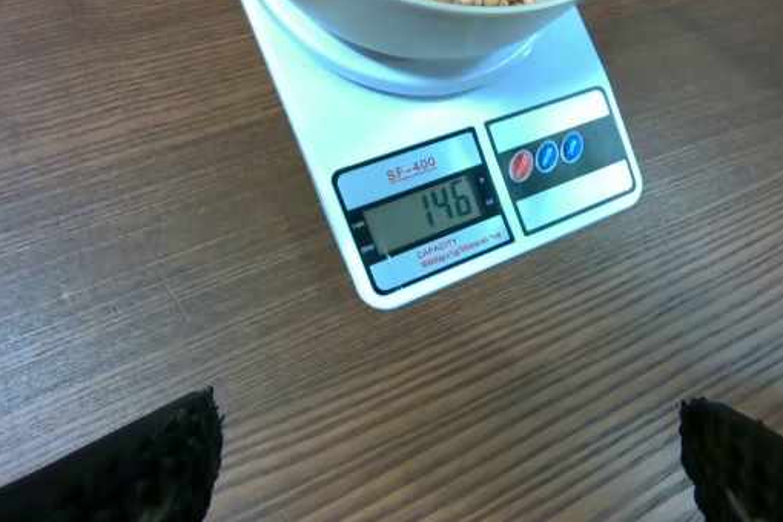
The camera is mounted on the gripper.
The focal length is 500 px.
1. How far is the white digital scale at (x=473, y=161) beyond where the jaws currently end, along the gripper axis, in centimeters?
14.7 cm more.
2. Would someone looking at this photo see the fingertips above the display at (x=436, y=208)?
No.
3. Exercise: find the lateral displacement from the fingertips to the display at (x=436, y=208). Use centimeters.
Best guess: 1.1 cm left.
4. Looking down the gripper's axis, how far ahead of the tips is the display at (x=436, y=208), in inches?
The display at (x=436, y=208) is 5.2 in ahead.
